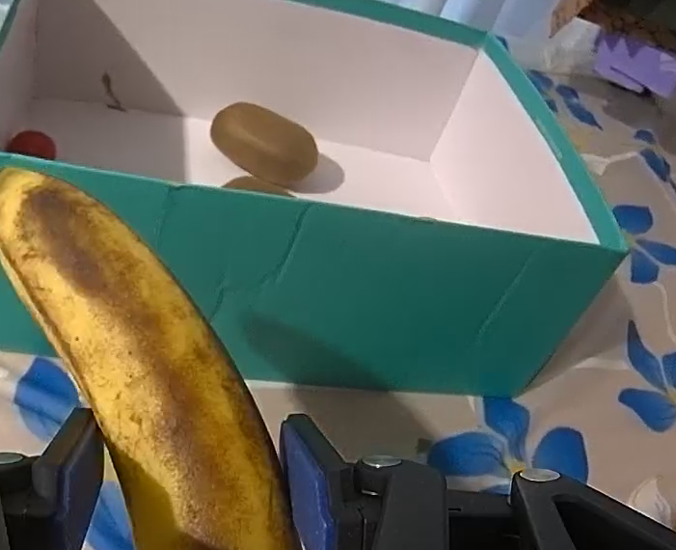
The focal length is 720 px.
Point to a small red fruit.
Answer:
[33, 145]

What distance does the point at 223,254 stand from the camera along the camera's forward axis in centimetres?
26.5

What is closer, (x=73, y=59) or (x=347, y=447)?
(x=347, y=447)

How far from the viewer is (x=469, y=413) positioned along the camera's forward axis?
360 millimetres

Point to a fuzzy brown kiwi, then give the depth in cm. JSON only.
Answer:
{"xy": [264, 143], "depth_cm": 41.0}

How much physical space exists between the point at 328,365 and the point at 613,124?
1.612 ft

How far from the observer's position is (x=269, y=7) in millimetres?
410

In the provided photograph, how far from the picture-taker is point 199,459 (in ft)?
0.382

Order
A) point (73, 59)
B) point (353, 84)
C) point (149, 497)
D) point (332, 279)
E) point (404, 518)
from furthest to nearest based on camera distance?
1. point (353, 84)
2. point (73, 59)
3. point (332, 279)
4. point (149, 497)
5. point (404, 518)

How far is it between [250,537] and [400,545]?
4.1cm

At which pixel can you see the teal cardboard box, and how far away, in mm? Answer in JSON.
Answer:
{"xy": [283, 283], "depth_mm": 283}

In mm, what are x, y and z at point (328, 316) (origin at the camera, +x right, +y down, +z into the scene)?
(-4, 17, 303)

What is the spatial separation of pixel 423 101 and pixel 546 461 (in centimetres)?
24.8

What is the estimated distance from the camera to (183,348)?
0.414 ft

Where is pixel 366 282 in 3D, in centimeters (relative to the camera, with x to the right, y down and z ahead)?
(1.2, 0.3, 29.0)

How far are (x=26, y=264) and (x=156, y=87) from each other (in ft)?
1.079

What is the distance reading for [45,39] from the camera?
393mm

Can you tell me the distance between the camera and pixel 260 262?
0.893 ft

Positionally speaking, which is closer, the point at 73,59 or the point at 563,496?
the point at 563,496

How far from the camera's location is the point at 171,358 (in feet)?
0.407
